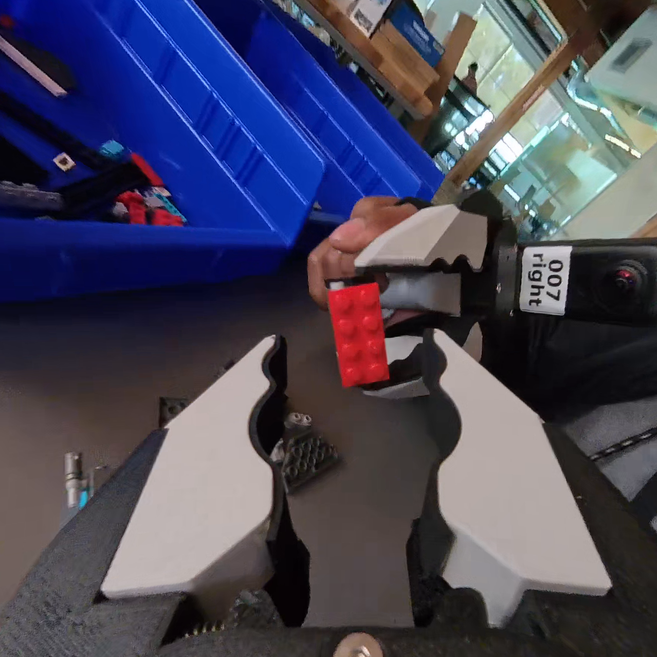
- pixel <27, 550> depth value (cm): 13
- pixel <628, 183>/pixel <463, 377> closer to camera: pixel <463, 377>
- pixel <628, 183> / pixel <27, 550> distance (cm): 551
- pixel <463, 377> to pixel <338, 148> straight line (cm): 43
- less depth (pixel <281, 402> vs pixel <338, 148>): pixel <281, 402>
